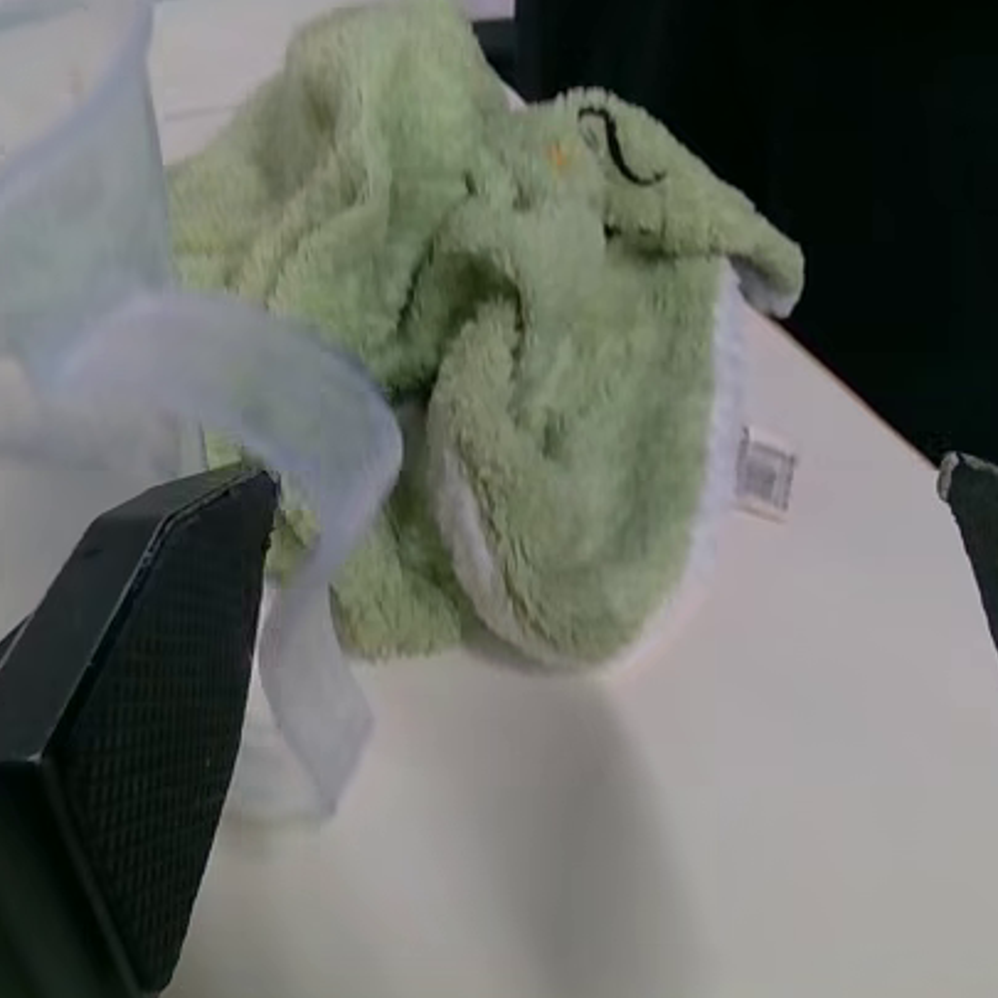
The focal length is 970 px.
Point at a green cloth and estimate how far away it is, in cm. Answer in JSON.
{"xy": [501, 356], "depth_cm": 16.1}
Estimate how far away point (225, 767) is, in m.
0.08
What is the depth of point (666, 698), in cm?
16.5
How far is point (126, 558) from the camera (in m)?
0.07
